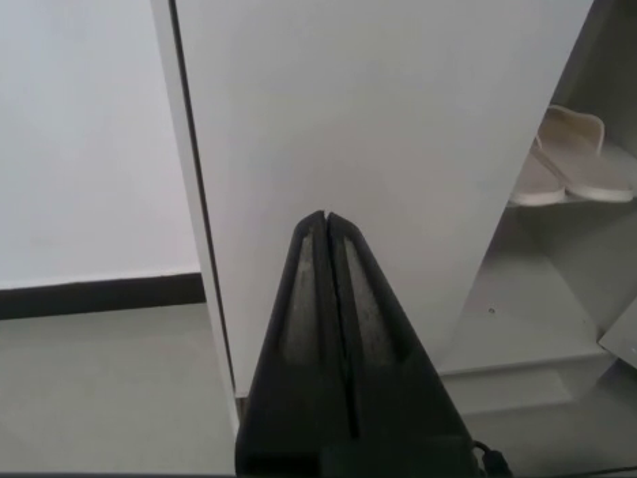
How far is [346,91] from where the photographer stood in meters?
0.29

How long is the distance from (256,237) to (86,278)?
0.54m

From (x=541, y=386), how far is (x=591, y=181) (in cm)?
38.5

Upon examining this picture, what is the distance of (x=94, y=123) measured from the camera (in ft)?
1.92

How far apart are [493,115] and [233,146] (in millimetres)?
188

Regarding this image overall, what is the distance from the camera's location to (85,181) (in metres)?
0.64

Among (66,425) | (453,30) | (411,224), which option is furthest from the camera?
(66,425)

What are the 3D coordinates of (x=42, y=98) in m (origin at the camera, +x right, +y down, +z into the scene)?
(-0.355, -0.180, 0.552)

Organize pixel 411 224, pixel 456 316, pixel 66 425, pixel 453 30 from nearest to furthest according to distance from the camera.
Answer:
pixel 453 30
pixel 411 224
pixel 456 316
pixel 66 425

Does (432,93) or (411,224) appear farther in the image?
(411,224)

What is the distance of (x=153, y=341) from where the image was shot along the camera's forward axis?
76.3 centimetres

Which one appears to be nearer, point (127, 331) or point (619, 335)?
point (619, 335)

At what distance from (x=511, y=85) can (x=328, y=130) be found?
0.13 m

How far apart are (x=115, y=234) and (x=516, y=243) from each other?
0.67 meters

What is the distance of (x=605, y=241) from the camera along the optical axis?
64.8 cm

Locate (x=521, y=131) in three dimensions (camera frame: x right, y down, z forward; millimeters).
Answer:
(152, -81, 347)

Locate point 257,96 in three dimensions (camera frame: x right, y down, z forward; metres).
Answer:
(-0.038, -0.089, 0.278)

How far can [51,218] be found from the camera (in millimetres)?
666

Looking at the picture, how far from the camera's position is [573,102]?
69.4cm

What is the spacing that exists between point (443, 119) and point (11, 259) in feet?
2.35

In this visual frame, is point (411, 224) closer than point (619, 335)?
Yes

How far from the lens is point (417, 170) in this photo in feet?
1.15

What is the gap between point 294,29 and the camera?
0.26 meters
